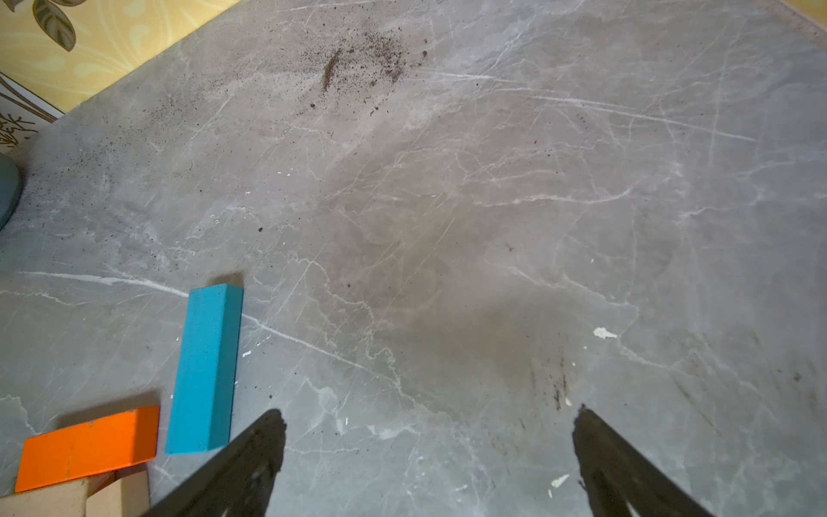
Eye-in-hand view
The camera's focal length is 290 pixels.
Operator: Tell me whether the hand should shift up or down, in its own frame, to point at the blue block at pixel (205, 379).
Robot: down
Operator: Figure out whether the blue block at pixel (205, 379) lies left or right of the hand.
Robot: left
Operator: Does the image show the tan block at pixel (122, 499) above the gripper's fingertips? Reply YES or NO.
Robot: NO
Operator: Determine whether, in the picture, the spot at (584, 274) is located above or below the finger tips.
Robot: above
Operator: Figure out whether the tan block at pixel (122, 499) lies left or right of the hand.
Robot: left
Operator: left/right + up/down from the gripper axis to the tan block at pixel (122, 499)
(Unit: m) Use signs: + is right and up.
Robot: -0.176, -0.103
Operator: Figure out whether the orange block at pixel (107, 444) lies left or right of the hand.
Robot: left
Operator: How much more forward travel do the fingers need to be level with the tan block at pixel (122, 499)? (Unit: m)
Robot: 0.029
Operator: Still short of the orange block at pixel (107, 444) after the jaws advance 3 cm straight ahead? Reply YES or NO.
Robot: YES
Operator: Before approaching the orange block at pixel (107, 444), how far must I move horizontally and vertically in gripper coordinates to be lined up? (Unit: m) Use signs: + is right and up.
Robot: -0.196, -0.086
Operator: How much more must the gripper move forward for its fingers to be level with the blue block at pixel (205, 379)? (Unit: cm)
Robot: 6.2
